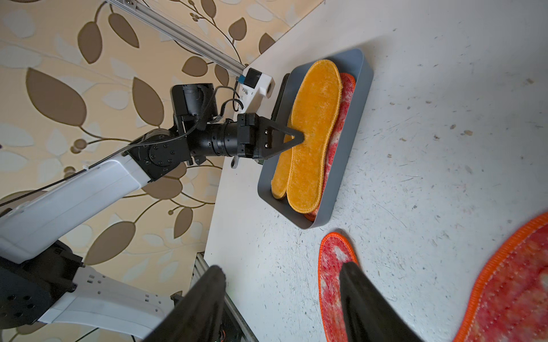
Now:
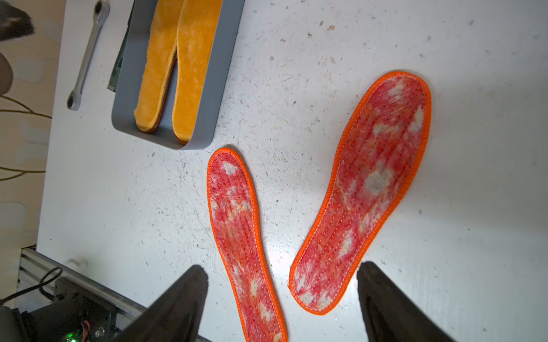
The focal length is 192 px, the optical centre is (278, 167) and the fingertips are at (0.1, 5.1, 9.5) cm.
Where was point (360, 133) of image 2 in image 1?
[515, 277]
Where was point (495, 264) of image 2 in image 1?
out of view
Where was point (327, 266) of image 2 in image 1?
out of view
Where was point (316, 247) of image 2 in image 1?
out of view
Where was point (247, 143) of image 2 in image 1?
[358, 233]
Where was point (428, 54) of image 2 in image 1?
out of view
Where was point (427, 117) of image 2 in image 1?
out of view
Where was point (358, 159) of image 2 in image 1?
[512, 311]
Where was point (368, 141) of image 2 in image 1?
[530, 293]
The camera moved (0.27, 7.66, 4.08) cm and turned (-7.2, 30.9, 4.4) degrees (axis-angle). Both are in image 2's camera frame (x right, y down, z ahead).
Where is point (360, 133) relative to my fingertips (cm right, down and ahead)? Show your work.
Match in image 1: (515, 277)
Lens distortion: small, but non-square pixels can throw off triangulation
Depth by eye: about 19.3 cm
Right of the camera: about 8.2 cm
Down from the camera: about -3.2 cm
From the fingertips = (right, down, depth) - fingertips = (8.2, -3.2, 19.3) - (0.1, 5.1, 9.5) = (8.1, -8.3, 9.8) cm
Between the fingers? no
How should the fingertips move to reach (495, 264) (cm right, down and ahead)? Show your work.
Match in image 1: out of view, so can't triangulate
Depth by eye: about 15.5 cm
Right of the camera: about 17.6 cm
Down from the camera: about 7.4 cm
From the fingertips = (right, down, depth) - fingertips = (17.6, 7.4, 15.5) - (0.1, 5.1, 9.5) = (17.5, 2.3, 6.0) cm
Between the fingers? no
